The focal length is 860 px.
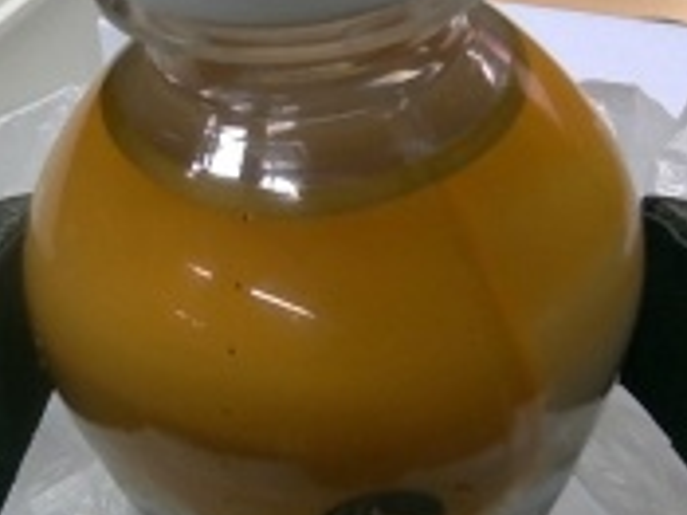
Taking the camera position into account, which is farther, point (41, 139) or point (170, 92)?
point (41, 139)

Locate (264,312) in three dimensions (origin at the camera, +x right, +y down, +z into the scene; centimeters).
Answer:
(-0.6, 0.4, 6.1)

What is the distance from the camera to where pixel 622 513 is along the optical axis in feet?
0.59

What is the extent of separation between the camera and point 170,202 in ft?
0.22

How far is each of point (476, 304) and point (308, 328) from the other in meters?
0.01

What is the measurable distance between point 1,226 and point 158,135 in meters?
0.02

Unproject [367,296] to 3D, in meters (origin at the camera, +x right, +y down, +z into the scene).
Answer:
(0.002, 0.003, 0.062)

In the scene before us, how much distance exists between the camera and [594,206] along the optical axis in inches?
2.83

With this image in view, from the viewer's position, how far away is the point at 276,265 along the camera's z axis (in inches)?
2.44

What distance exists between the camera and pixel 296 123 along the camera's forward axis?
0.209 feet

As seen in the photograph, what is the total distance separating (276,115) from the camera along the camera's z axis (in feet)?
0.21

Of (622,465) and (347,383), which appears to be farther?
(622,465)

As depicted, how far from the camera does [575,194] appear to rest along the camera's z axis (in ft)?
0.23

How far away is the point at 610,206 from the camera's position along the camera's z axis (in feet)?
0.24

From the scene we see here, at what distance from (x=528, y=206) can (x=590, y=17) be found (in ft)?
0.98

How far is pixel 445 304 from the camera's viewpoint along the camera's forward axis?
0.06 meters

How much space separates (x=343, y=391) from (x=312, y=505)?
11 millimetres

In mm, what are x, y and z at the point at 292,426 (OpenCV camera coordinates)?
(-4, 12, 62)
